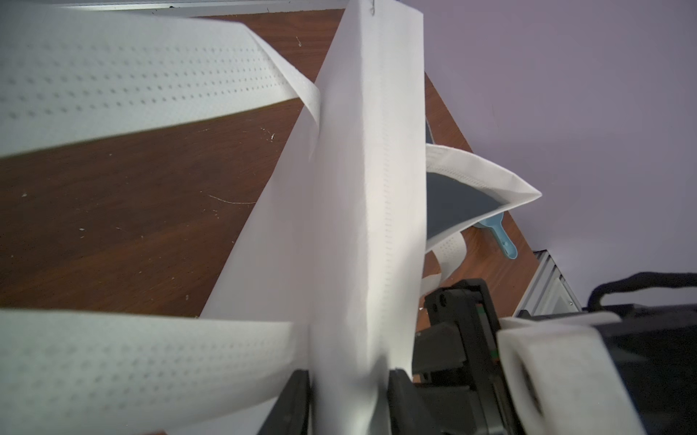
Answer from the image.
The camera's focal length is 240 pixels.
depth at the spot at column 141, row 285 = 25.8 centimetres.
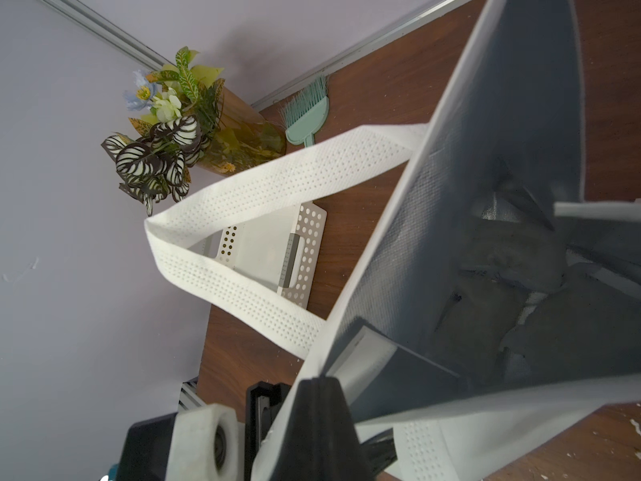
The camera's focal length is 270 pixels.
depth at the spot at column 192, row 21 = 50.7 centimetres.
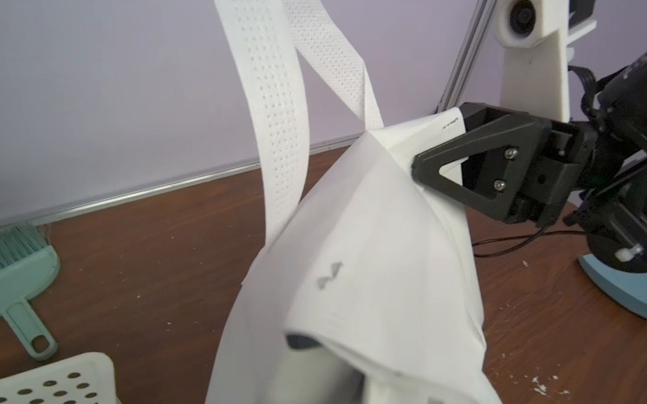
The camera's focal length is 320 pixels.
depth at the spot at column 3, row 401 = 20.0 centimetres.
